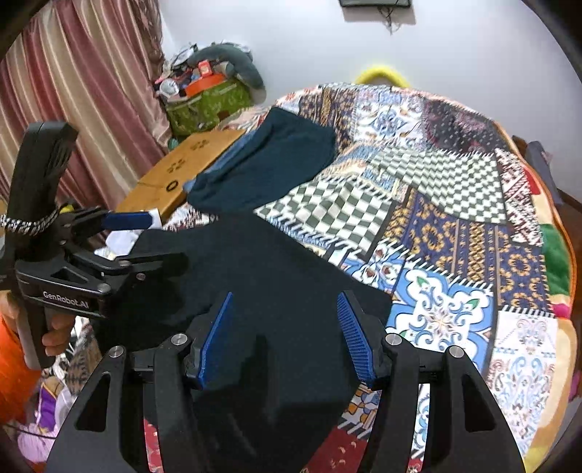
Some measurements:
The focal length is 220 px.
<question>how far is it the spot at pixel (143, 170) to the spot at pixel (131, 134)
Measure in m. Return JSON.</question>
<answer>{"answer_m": 0.304}</answer>
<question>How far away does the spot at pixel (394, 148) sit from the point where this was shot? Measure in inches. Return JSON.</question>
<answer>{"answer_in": 16.1}</answer>
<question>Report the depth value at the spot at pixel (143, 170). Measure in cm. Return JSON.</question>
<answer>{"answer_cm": 138.8}</answer>
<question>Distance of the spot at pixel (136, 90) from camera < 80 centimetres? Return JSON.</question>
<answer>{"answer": false}</answer>
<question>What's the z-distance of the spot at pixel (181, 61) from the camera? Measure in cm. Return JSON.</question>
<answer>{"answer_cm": 121.9}</answer>
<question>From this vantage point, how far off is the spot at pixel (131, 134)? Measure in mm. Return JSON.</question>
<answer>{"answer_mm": 1238}</answer>
